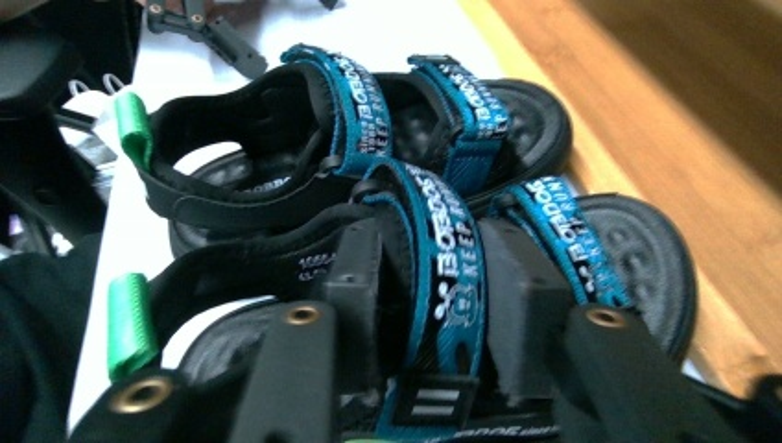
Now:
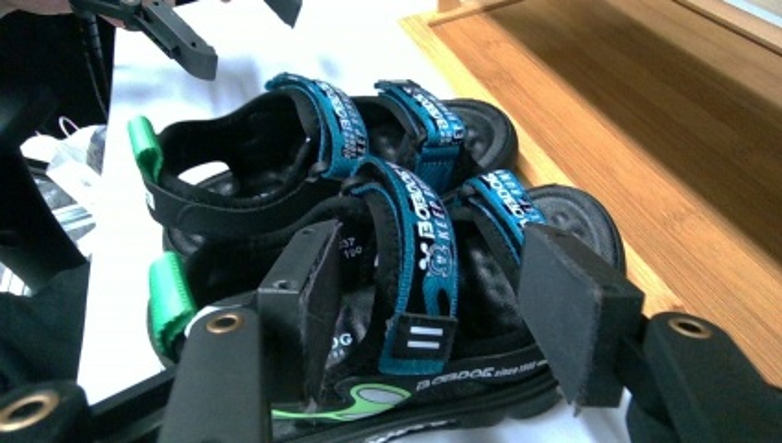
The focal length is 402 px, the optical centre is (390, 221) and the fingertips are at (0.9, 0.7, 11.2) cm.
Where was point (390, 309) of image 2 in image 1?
[396, 361]
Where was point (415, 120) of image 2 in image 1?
[451, 107]
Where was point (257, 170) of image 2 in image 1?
[271, 152]
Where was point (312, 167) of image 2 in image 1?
[323, 161]
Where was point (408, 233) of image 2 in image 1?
[424, 270]
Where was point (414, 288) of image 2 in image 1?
[425, 342]
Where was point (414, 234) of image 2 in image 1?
[431, 272]
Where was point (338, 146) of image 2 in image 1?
[353, 139]
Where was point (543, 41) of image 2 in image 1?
[613, 9]
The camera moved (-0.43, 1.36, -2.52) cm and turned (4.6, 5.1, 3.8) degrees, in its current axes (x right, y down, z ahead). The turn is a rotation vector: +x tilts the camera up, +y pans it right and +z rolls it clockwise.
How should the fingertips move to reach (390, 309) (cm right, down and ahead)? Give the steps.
Same point in image 1: (396, 361)
Lens distortion: small
Corrected for the turn = (396, 361) rotated by (-4.6, -5.1, -3.8) degrees = (370, 399)
Parallax in y = 399 − 309 = 90 px
Pixels from centre = 399 − 221 = 178 px
Depth = (focal length × move down − pixels from centre × move ahead) ÷ parallax = (402 × 1.36 − 178 × (-2.52)) ÷ 90 = (546.72 − (-448.56)) ÷ 90 = 995.28 ÷ 90 = 11.1 cm
Right of the camera = (x − centre x) × depth ÷ focal length = (390 − 390) × 11.1 ÷ 402 = 0.0 cm
Down from the camera = (y − centre y) × depth ÷ focal length = (309 − 221) × 11.1 ÷ 402 = 2.4 cm
Offset = (right, down, depth) − fingertips = (0.0, 2.4, 11.1) − (0.9, 0.7, 11.2) = (-0.9, 1.7, -0.1) cm
Would closing now pinch that exact spot? maybe
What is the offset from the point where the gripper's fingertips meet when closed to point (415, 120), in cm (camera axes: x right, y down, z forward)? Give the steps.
Same point in image 1: (451, 107)
Lens distortion: small
Corrected for the turn = (451, 107) rotated by (-4.6, -5.1, -3.8) degrees = (408, 139)
Parallax in y = 139 − 120 = 19 px
Pixels from centre = 139 − 221 = -82 px
Depth = (focal length × move down − pixels from centre × move ahead) ÷ parallax = (402 × 1.36 − (-82) × (-2.52)) ÷ 19 = (546.72 − 206.64) ÷ 19 = 340.08 ÷ 19 = 17.9 cm
Right of the camera = (x − centre x) × depth ÷ focal length = (415 − 390) × 17.9 ÷ 402 = 1.1 cm
Down from the camera = (y − centre y) × depth ÷ focal length = (120 − 221) × 17.9 ÷ 402 = -4.5 cm
Offset = (right, down, depth) − fingertips = (1.1, -4.5, 17.9) − (0.9, 0.7, 11.2) = (0.2, -5.2, 6.7) cm
Would closing now pinch that exact spot? no
